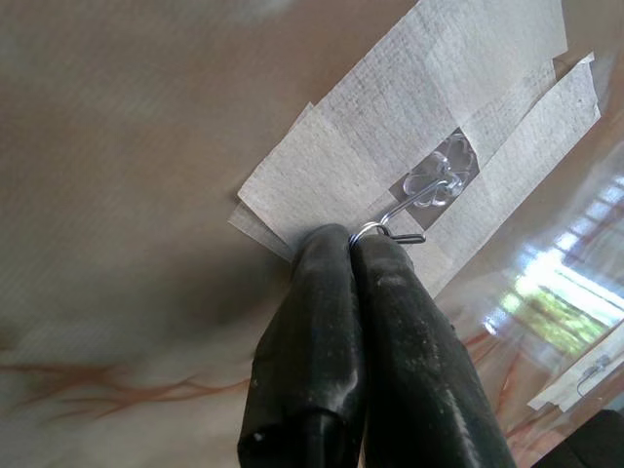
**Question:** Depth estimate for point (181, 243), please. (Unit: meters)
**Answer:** 0.090 meters

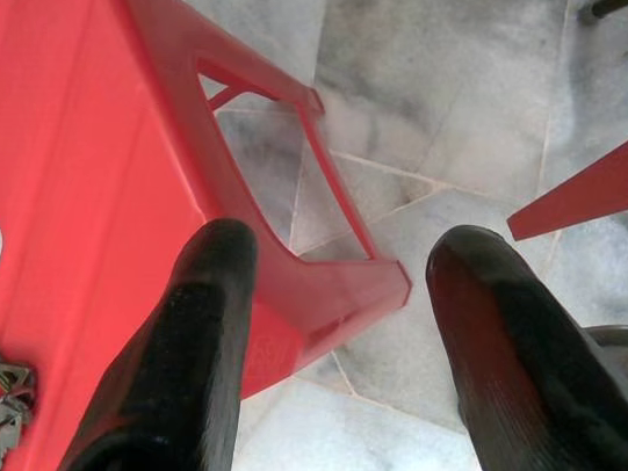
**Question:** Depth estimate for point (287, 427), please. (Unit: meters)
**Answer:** 0.671 meters

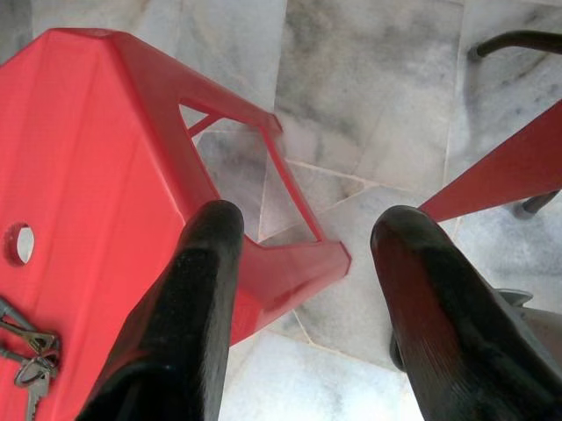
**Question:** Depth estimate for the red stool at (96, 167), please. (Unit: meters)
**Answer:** 0.234 meters

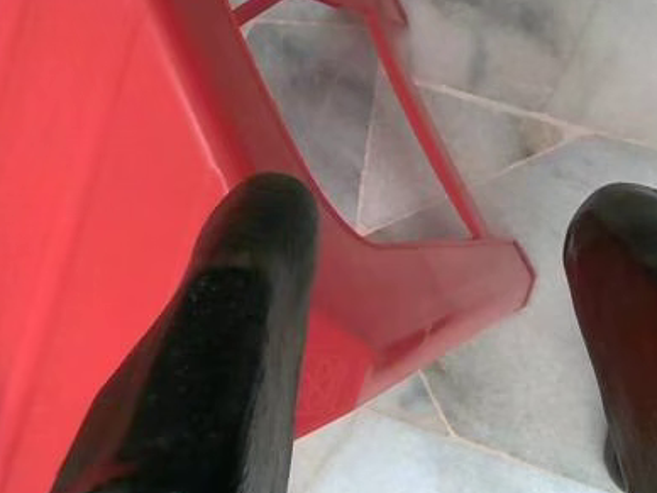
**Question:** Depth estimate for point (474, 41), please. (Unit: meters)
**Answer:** 0.620 meters

